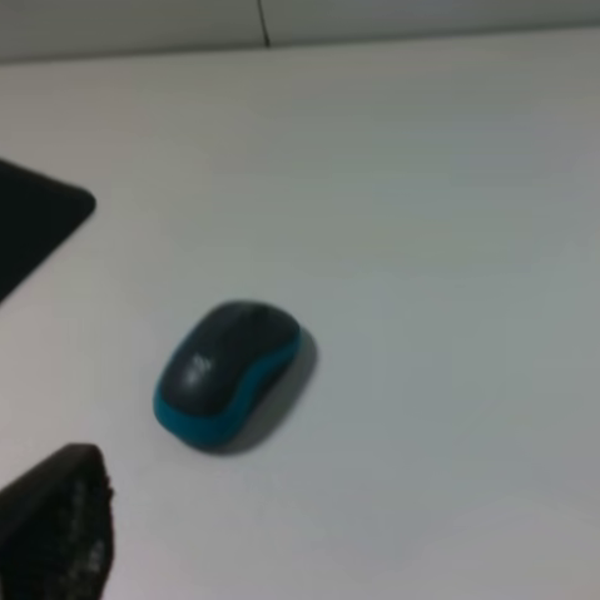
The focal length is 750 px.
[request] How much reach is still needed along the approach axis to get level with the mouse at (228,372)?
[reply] The mouse at (228,372): 25.9 centimetres.
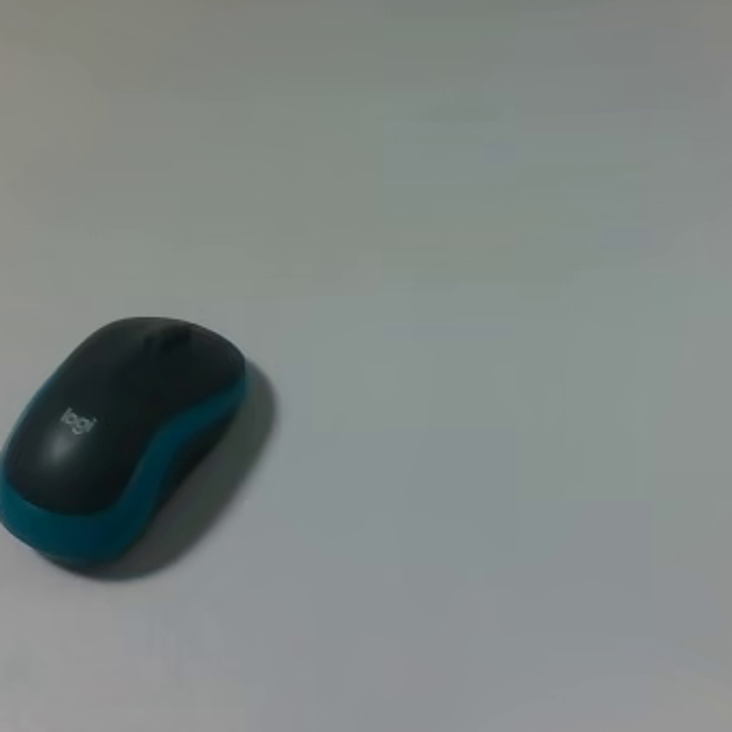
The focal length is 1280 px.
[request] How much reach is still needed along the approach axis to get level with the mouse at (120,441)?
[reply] The mouse at (120,441): 25.8 centimetres.
